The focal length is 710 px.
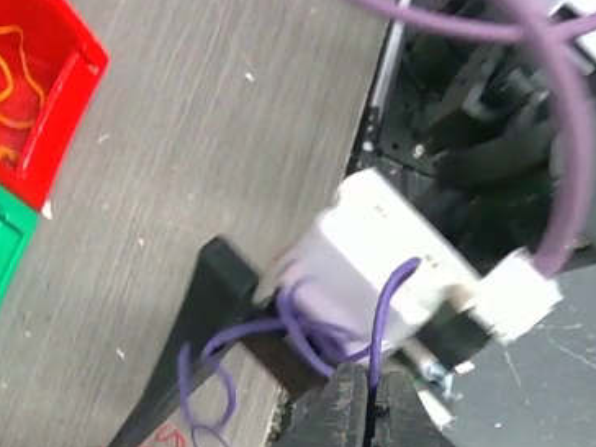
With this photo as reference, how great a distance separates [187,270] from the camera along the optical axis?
0.517 meters

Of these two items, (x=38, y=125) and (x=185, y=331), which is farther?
(x=38, y=125)

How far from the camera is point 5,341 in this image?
1.521ft

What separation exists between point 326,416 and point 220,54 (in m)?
0.494

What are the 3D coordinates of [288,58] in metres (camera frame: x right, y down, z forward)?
(-0.005, -0.133, 0.594)

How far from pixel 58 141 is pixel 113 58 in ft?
0.317

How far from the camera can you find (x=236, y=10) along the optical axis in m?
0.587

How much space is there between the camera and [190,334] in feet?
0.890

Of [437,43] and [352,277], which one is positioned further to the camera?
[437,43]

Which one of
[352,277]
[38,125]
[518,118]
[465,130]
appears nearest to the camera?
[352,277]

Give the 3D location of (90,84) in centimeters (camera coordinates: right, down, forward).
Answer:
(-13.5, -9.0, 49.5)

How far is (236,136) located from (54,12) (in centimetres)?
15.3

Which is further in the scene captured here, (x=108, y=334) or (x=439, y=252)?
(x=108, y=334)

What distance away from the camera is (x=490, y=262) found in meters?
0.258

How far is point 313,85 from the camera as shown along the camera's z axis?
0.596 m

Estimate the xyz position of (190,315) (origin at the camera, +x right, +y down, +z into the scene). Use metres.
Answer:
(-0.039, 0.035, 0.267)

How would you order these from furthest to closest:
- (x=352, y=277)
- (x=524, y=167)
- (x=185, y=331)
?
(x=185, y=331) → (x=524, y=167) → (x=352, y=277)

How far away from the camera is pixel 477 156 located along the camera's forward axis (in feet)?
0.906

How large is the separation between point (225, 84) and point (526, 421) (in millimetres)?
374

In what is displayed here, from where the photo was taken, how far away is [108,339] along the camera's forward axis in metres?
0.486

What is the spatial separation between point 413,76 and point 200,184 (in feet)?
0.694

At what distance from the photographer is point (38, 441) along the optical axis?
45.4 cm

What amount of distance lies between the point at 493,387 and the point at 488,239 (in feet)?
1.189
